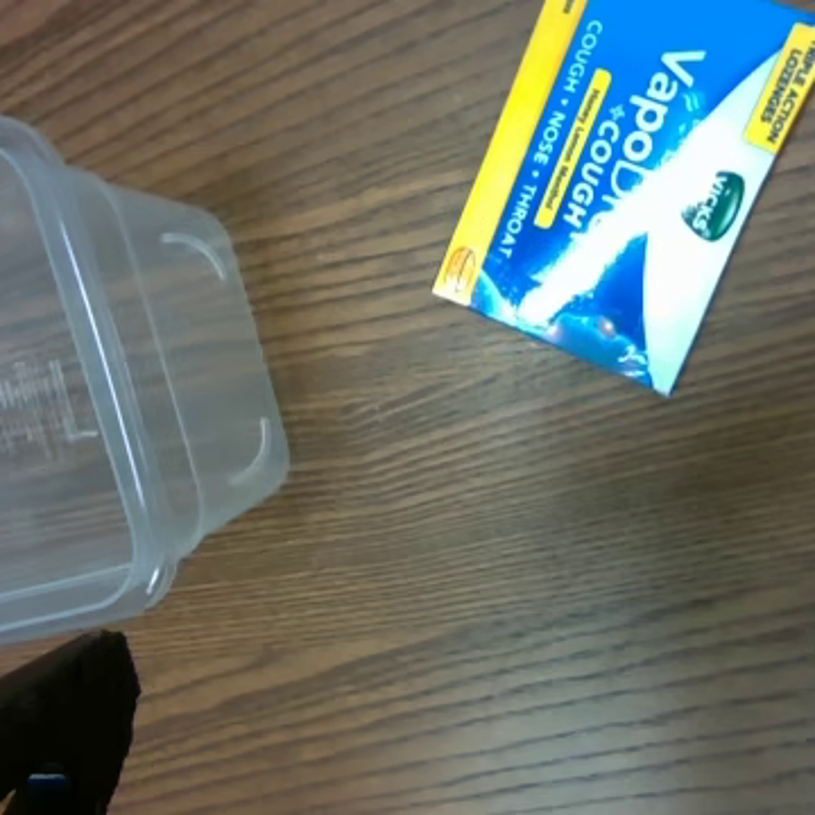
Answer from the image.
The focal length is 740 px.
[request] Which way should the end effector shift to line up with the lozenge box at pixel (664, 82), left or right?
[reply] right
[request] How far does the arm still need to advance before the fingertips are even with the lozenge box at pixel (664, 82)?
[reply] ~0.156m
